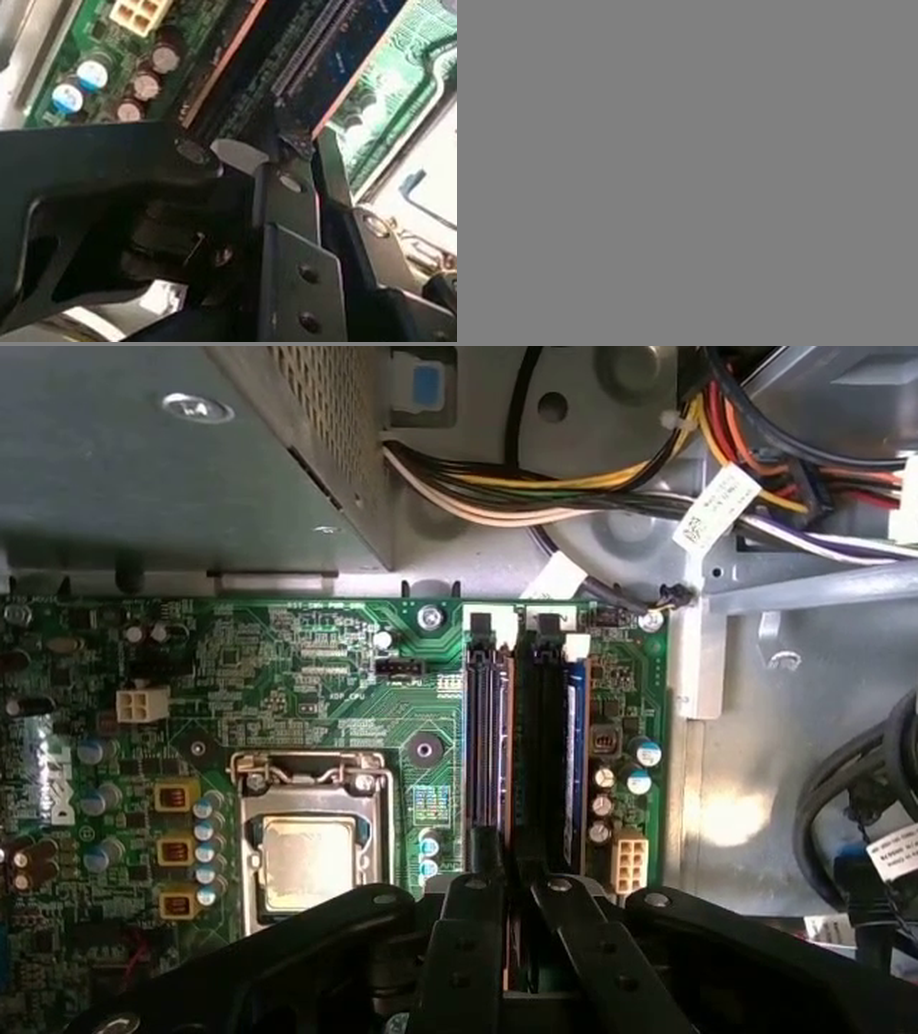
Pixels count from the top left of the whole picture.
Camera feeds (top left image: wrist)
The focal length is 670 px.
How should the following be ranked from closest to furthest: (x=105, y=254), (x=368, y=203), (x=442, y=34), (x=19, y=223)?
(x=19, y=223)
(x=105, y=254)
(x=442, y=34)
(x=368, y=203)

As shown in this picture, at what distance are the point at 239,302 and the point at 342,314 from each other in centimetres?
1.4

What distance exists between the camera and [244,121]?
0.173m

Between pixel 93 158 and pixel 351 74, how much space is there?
0.085m

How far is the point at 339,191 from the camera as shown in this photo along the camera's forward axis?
140mm

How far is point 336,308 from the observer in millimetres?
90

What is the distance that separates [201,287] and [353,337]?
0.026 metres

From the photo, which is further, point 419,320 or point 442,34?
point 442,34

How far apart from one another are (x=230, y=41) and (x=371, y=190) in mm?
70

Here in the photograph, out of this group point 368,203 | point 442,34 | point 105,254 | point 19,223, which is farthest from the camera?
point 368,203

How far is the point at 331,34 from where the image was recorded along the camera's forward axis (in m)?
0.164

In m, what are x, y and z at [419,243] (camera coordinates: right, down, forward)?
(0.058, 0.022, 0.198)

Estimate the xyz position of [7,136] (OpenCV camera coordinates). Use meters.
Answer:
(-0.031, -0.005, 0.095)

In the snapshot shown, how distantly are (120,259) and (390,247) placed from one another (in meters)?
0.050

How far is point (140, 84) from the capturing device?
0.168 meters

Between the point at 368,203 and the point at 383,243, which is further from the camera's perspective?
the point at 368,203

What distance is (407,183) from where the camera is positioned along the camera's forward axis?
18.7 cm

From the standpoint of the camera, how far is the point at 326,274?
0.097 m

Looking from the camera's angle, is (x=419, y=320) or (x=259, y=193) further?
(x=259, y=193)

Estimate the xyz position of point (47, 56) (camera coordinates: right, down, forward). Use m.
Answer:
(-0.050, -0.032, 0.189)

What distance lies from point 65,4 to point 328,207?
0.097 metres

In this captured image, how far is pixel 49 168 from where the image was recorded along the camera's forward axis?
0.093 metres

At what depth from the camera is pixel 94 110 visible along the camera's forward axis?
7.14 inches
